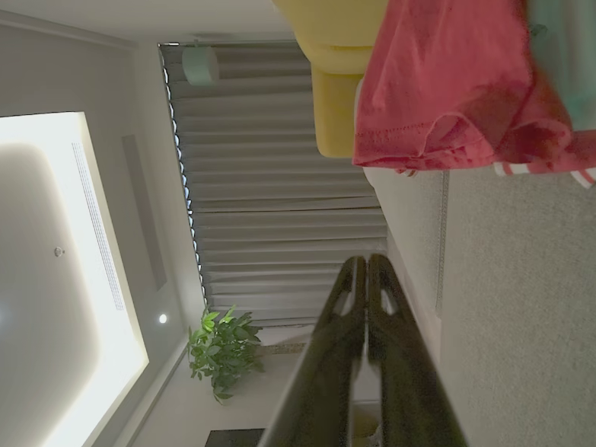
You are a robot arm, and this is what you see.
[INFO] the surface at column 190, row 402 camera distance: 3.40 meters
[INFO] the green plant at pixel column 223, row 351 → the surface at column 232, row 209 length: 1.39 meters
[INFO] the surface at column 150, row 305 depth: 3.80 meters
